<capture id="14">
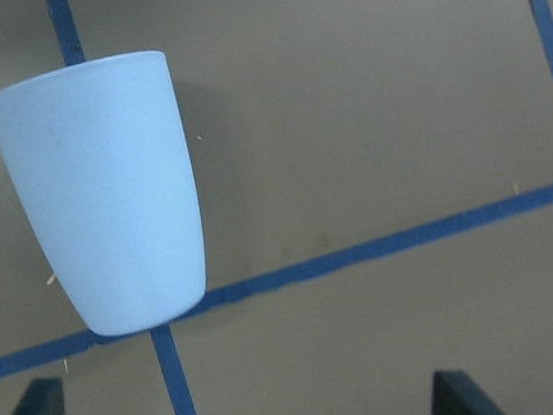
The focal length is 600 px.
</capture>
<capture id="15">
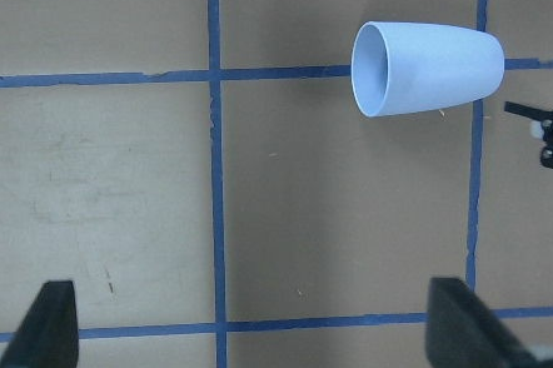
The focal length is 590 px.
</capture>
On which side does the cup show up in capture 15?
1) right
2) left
1
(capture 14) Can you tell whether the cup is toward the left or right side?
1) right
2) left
2
